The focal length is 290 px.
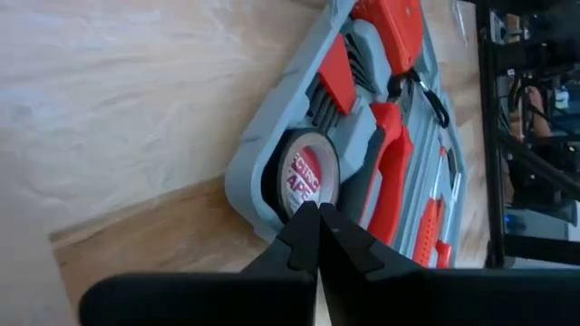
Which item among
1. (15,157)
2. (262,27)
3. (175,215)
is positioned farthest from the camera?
(262,27)

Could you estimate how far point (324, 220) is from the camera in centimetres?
8.6

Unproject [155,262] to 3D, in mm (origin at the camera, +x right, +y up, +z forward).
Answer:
(-39, -27, 82)

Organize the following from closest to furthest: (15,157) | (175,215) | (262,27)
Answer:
(15,157) → (175,215) → (262,27)

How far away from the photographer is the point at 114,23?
75mm

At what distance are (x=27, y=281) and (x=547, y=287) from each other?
9.3cm

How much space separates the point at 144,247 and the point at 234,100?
54 mm

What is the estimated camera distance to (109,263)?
7.4 centimetres

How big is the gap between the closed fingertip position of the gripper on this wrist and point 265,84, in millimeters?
55

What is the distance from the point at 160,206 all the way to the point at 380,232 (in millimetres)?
118

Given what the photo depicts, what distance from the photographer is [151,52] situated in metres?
0.082

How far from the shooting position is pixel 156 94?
8.3 cm

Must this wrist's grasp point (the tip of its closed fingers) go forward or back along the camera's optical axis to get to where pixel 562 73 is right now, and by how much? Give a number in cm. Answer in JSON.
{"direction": "forward", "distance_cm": 37.0}

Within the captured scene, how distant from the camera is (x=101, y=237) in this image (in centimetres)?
7.3

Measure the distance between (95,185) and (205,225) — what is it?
0.034 metres

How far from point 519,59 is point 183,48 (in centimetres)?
63.4

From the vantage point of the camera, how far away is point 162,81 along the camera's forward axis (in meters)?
0.084

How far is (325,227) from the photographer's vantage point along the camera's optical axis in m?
0.083

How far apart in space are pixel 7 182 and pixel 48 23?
36 millimetres

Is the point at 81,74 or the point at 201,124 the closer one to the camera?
the point at 81,74

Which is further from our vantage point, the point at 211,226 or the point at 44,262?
the point at 211,226

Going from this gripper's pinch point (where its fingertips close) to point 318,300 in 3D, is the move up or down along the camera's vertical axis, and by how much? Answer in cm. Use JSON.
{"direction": "down", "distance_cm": 4.4}

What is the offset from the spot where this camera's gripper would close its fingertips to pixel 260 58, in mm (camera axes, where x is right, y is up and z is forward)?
(-22, 60, 2)

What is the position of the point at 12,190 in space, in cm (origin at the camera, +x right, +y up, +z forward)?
(-5.9, -0.5, 6.1)

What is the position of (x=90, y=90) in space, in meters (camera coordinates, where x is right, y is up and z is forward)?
(-0.050, 0.019, 0.071)

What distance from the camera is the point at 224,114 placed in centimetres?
10.0

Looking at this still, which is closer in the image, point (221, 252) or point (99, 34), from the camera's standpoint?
point (99, 34)
